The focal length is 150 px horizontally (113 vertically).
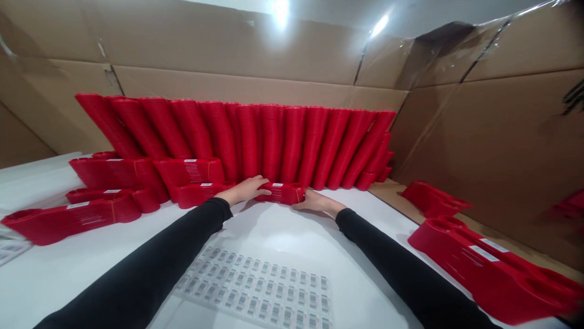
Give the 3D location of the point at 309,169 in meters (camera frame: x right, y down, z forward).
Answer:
(0.053, 0.019, 0.480)

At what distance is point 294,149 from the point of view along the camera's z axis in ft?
1.41

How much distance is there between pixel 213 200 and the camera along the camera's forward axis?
0.26 meters

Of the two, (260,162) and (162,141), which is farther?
(260,162)

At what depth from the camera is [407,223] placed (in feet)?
1.37

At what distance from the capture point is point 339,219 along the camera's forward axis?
328 millimetres

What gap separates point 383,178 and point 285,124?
1.611ft

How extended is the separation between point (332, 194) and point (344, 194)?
41 mm

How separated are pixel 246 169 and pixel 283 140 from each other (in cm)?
15.7

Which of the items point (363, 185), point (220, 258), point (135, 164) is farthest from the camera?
point (363, 185)

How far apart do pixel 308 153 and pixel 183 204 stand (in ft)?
1.28

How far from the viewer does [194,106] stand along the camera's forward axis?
310 millimetres

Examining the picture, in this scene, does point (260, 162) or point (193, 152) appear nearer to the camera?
point (193, 152)

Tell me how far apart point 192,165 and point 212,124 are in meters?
0.14

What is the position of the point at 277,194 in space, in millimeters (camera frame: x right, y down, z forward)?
(-42, 109, 409)

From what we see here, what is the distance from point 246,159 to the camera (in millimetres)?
407

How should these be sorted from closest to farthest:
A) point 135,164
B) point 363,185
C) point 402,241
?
point 135,164, point 402,241, point 363,185

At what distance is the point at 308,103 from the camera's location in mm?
515

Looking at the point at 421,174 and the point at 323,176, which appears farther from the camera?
the point at 421,174

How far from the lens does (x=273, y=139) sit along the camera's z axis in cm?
39.9

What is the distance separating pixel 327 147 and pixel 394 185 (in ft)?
1.21

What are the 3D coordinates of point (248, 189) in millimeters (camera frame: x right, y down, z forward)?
(-100, 74, 330)

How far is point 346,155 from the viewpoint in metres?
0.48
